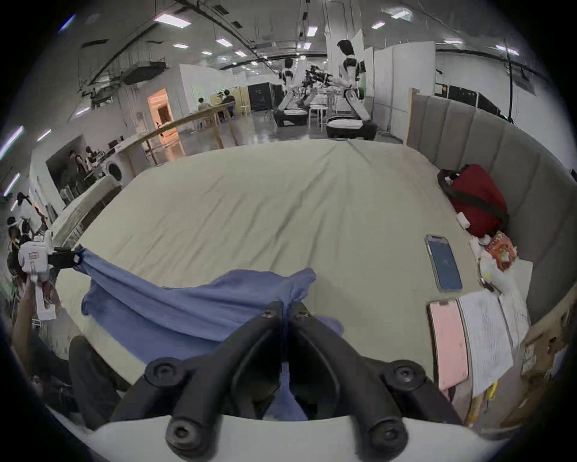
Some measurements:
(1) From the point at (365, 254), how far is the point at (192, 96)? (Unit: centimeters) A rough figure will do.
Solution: 778
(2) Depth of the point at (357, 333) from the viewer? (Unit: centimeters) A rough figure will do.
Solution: 21
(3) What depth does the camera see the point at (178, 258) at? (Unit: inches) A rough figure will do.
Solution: 13
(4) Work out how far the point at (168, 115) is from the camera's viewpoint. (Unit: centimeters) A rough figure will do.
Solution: 472
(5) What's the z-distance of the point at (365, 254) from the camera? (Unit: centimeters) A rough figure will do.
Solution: 31
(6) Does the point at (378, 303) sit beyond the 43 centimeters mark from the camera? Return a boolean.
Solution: False
